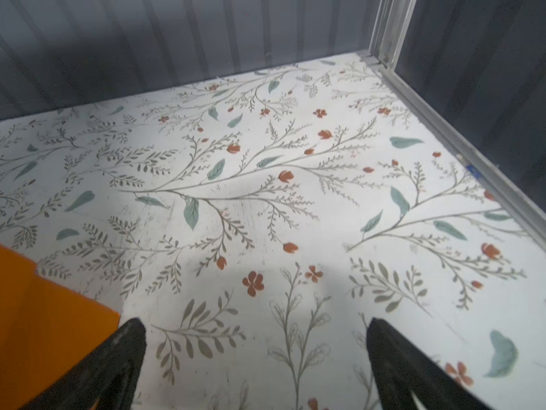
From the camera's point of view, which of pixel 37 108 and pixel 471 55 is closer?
pixel 471 55

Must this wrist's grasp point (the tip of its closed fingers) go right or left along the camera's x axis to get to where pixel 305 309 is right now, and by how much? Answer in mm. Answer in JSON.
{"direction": "right", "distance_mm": 28}

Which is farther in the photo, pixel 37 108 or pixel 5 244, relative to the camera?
pixel 37 108

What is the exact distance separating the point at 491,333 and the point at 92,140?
1.392ft

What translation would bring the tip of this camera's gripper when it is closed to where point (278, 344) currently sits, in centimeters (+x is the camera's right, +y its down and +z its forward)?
(0.9, 3.5, 5.5)

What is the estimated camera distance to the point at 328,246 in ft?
0.617

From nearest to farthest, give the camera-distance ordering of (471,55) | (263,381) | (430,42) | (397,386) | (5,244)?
1. (397,386)
2. (263,381)
3. (5,244)
4. (471,55)
5. (430,42)

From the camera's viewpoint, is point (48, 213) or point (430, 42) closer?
point (48, 213)

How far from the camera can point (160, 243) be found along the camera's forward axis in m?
0.197

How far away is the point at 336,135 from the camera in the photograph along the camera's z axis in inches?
10.45

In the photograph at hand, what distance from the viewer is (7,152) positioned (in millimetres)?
284

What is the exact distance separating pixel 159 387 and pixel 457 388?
5.98 inches

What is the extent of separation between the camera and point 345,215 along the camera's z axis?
0.670 ft

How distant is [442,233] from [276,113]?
0.696ft

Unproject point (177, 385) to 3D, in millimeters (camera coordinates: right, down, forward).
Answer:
(-59, 104, 139)

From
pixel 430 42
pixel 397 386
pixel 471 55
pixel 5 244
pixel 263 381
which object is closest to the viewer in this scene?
pixel 397 386

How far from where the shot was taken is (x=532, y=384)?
136 millimetres

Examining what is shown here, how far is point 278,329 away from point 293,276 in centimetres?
3.6

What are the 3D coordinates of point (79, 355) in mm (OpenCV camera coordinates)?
(-110, 80, 124)

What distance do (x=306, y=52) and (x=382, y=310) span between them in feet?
1.319

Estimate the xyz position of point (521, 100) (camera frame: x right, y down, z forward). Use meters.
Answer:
(0.253, -0.099, 0.251)

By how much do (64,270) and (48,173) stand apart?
0.144 metres

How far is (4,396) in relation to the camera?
0.281ft

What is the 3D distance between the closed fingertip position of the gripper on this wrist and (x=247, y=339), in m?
0.067

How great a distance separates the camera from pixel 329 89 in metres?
0.322

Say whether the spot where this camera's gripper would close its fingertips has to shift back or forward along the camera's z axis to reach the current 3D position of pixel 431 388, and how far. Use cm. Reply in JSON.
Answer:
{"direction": "back", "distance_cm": 2.3}

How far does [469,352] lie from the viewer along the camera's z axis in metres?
0.145
